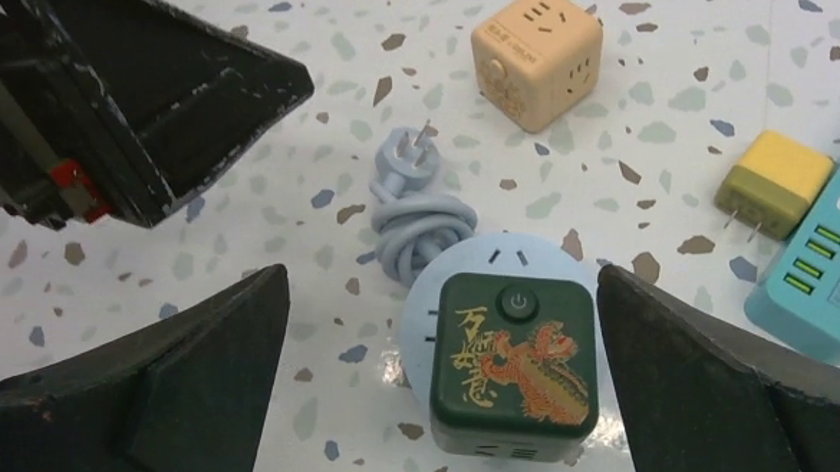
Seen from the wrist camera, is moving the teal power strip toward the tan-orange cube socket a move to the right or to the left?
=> Left
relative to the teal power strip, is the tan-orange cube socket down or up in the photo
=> Up
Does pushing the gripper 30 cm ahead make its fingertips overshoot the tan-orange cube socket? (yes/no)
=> Yes
